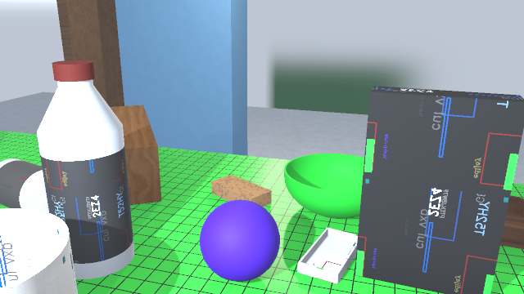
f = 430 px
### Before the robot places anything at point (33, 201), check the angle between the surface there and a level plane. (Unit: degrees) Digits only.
90

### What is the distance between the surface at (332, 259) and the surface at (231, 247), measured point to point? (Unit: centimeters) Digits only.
11.1

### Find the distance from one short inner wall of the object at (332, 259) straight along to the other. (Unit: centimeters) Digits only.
6.9

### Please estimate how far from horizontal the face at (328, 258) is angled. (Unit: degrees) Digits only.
0

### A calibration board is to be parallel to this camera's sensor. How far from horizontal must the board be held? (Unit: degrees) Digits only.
72

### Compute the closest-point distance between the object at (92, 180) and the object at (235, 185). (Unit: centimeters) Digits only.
13.3

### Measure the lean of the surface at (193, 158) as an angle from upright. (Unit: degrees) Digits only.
90

